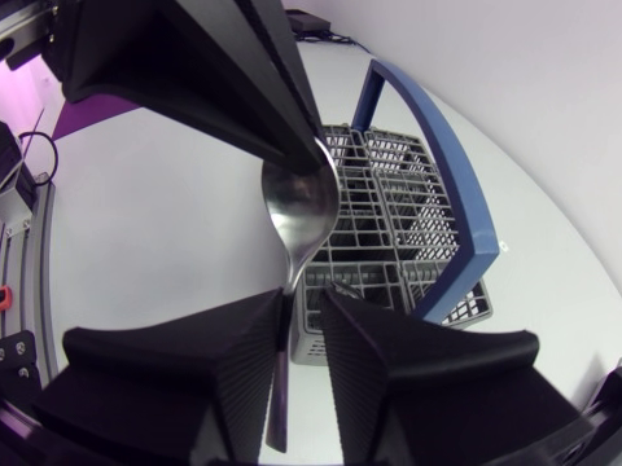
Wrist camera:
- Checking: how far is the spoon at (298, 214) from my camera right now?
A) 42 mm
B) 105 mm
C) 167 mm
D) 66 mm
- B
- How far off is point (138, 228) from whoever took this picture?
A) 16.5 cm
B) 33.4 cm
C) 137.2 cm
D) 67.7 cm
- B
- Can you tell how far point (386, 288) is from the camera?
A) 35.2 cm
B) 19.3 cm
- B
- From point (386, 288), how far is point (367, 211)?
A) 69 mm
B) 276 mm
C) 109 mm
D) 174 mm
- A
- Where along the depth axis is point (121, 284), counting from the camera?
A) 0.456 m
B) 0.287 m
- B
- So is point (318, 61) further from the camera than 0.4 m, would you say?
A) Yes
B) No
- A
